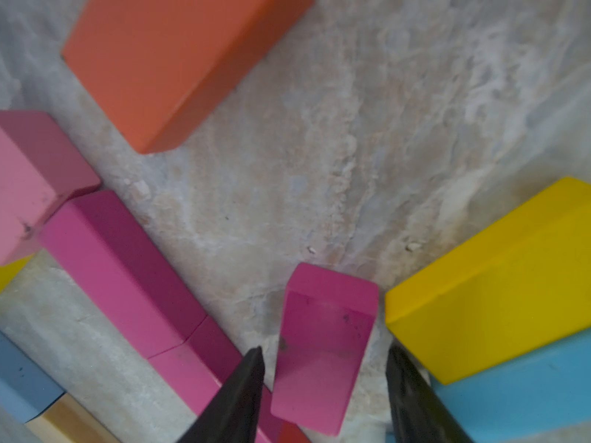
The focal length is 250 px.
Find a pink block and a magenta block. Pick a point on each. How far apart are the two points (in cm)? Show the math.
Pink block: pixel (331, 300), depth ≈ 7.7 cm
Magenta block: pixel (95, 239), depth ≈ 8.7 cm
Offset across the image ≈ 8.4 cm
Depth offset = 8.7 - 7.7 = 1.0 cm
Total distance = √(offset across the image² + depth offset²) = √(8.4² + 1.0²) = 8.5 cm
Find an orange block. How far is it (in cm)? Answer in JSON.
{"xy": [159, 57], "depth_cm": 6.1}
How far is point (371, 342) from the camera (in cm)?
9.7
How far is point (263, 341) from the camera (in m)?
0.11
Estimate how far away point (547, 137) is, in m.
0.06
